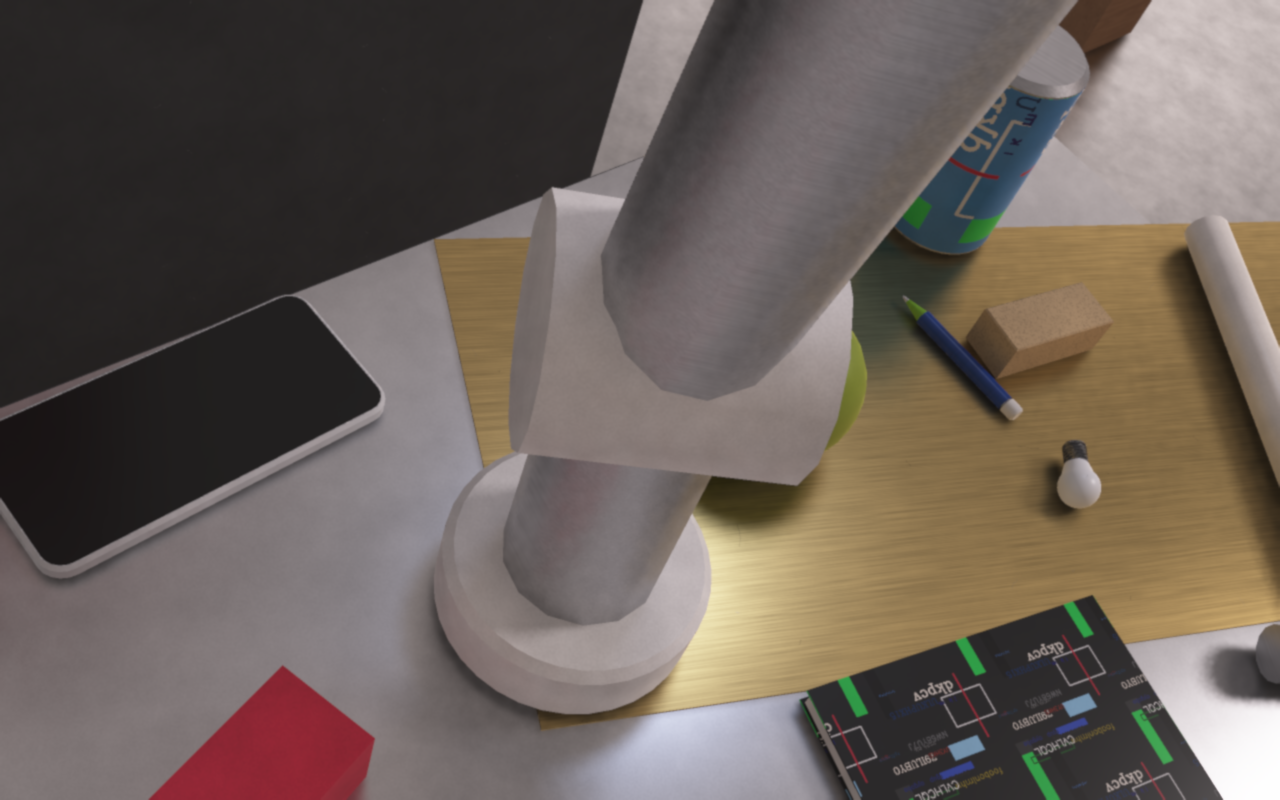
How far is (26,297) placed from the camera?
912 mm

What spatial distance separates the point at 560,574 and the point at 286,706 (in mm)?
106

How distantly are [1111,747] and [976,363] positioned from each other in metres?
0.21

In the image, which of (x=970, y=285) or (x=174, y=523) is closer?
(x=174, y=523)

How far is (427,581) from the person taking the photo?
1.830 ft

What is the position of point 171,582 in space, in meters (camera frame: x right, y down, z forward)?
(-0.183, 0.071, 0.531)

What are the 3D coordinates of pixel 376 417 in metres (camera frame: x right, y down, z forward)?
(-0.115, 0.008, 0.596)

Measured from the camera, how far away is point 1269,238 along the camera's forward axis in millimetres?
834

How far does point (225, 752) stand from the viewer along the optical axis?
18.13 inches

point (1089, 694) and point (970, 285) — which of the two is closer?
point (1089, 694)

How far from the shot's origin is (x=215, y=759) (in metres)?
0.46

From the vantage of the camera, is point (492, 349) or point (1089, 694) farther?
point (492, 349)

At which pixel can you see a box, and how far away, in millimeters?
[1038,329], 698 millimeters

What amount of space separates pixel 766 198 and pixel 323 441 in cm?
32.5

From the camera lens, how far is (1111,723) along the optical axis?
58.5cm

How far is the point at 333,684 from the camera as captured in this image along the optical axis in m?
0.52

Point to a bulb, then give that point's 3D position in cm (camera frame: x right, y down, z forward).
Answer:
(1077, 477), at (21.0, 3.7, 65.2)

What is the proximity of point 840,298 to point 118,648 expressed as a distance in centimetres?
30.2

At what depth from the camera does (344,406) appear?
1.931 ft
